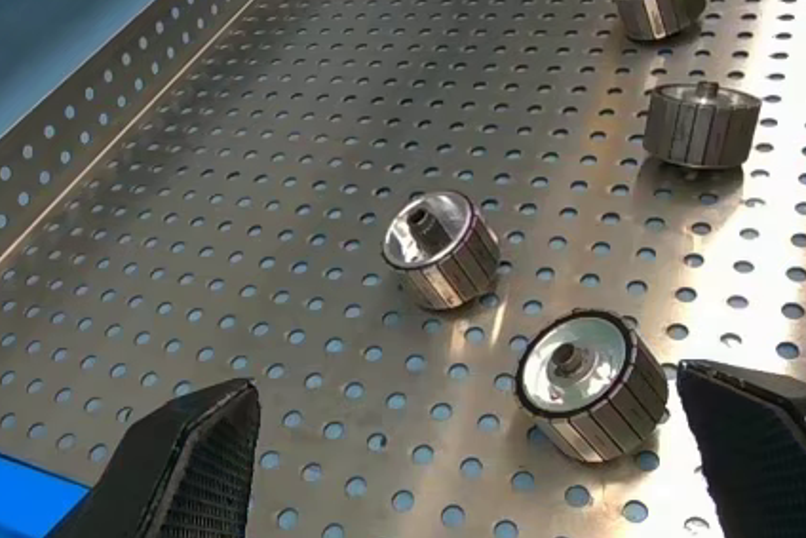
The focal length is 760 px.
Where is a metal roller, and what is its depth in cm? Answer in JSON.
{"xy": [590, 381], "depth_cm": 20.6}
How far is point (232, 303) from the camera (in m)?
0.305
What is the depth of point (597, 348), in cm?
21.3
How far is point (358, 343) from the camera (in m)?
0.276
